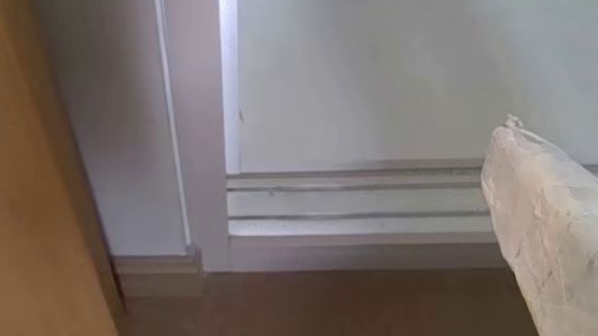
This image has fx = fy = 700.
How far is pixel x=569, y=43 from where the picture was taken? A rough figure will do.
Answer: 1.01 m
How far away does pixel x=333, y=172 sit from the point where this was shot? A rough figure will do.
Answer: 0.88 m
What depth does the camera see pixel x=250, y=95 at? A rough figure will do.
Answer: 0.92 m
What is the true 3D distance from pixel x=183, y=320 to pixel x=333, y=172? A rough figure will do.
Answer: 0.26 m
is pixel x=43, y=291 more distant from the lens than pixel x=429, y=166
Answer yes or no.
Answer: no
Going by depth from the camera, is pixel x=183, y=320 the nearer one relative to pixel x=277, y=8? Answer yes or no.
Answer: yes
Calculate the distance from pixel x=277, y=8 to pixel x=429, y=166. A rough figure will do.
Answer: 0.31 m
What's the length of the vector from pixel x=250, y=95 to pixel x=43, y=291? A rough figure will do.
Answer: 0.42 m
